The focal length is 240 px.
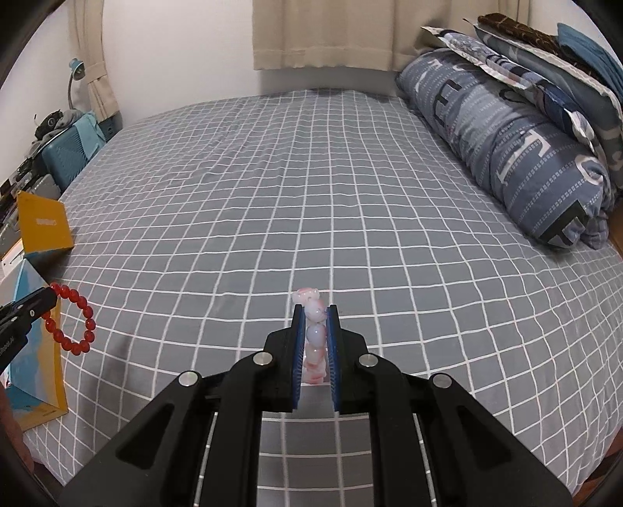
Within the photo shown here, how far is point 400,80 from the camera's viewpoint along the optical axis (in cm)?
75.0

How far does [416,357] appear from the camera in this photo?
22.4 centimetres

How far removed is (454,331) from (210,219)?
412 mm

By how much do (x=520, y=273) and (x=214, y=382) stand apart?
0.413 metres

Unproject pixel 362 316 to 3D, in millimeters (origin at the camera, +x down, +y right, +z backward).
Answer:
(71, 49, -261)

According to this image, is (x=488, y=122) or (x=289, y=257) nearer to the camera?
(x=289, y=257)

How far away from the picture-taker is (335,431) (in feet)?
0.580

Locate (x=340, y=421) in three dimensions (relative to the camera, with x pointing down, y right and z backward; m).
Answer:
(0.157, 0.021, -0.184)

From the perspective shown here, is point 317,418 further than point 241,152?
No

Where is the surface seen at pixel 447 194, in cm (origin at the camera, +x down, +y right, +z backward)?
(-12.7, 27.8, -45.1)

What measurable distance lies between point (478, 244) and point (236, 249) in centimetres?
38.6

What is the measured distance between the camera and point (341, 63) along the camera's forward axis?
0.673 metres

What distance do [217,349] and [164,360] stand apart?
7.0cm

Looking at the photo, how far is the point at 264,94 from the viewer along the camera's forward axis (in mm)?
866

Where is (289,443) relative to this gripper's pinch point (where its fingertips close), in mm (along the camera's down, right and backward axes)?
(137, -28, -39)

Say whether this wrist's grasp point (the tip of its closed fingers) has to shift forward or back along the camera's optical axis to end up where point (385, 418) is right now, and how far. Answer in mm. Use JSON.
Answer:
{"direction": "back", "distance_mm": 80}

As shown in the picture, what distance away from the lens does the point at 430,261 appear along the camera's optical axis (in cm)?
31.4

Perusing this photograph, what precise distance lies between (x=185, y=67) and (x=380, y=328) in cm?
122.9

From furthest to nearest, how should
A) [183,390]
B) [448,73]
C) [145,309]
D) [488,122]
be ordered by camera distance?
[448,73] → [488,122] → [145,309] → [183,390]

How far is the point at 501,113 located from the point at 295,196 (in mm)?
504

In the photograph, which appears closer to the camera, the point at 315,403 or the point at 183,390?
the point at 183,390

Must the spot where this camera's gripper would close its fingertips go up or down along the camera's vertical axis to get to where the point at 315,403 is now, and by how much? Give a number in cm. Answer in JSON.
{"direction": "down", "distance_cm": 10.6}

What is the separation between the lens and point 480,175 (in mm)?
461

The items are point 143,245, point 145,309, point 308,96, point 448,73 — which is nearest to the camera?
point 145,309

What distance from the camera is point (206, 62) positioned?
0.715 metres

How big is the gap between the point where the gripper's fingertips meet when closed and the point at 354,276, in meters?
0.179

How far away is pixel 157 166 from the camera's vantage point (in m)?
0.575
